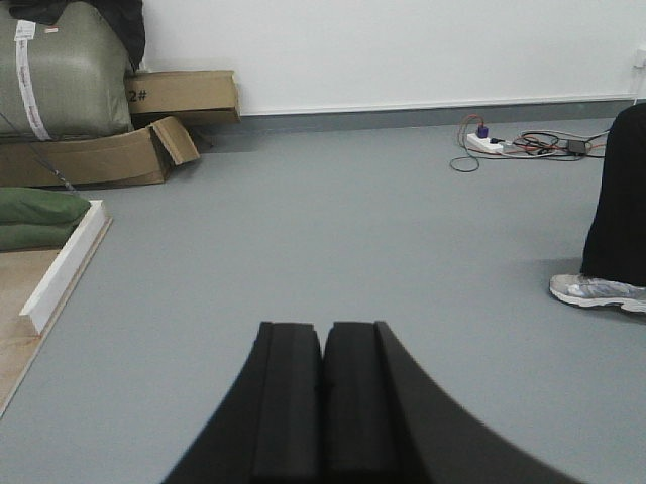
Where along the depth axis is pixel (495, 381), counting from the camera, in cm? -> 125.1 cm
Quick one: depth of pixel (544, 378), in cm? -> 125.7 cm
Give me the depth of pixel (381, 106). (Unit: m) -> 2.697 m
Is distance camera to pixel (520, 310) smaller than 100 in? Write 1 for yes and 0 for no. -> 1
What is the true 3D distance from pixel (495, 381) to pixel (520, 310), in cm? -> 30.3 cm
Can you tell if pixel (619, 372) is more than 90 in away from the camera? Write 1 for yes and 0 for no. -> 0
